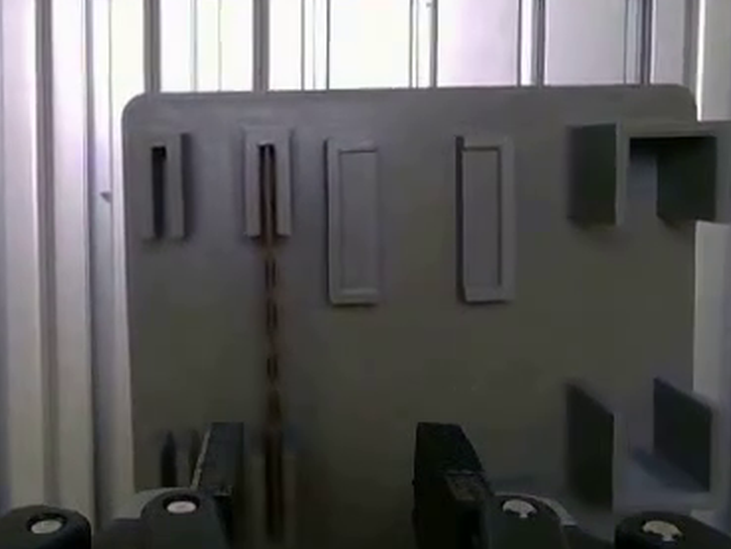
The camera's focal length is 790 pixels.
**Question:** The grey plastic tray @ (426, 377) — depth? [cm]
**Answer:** 29.4 centimeters

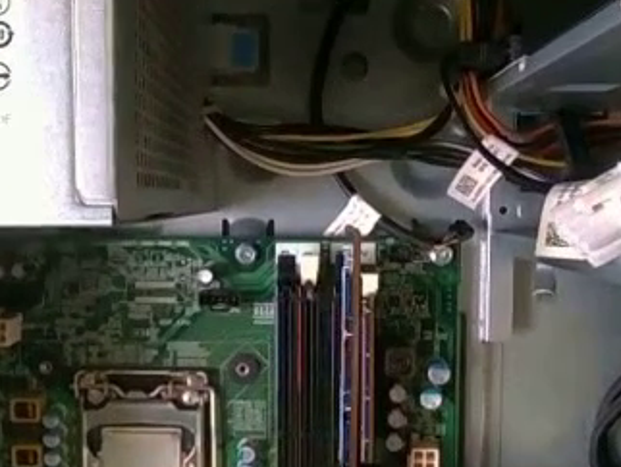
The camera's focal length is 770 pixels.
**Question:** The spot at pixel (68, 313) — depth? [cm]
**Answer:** 28.4 centimeters

